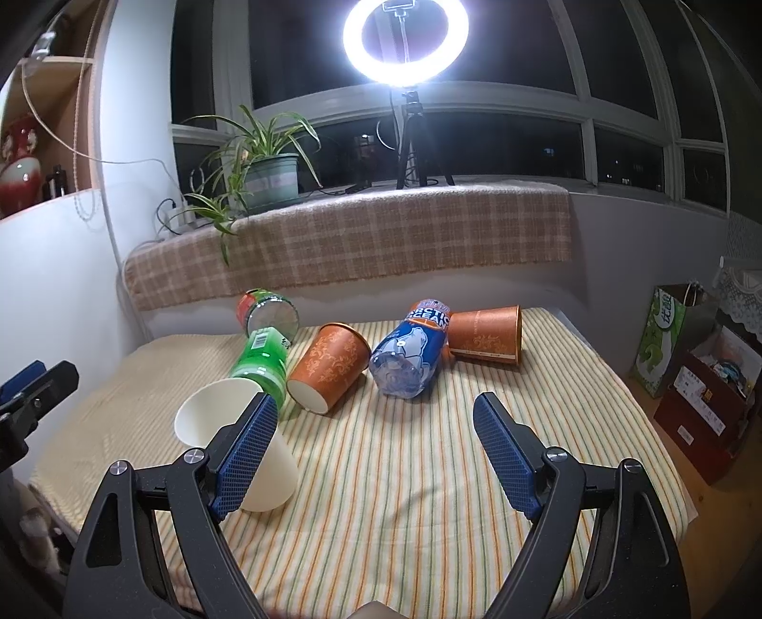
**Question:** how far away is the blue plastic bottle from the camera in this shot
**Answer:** 0.283 m.

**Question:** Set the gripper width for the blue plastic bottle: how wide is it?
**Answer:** 0.060 m.

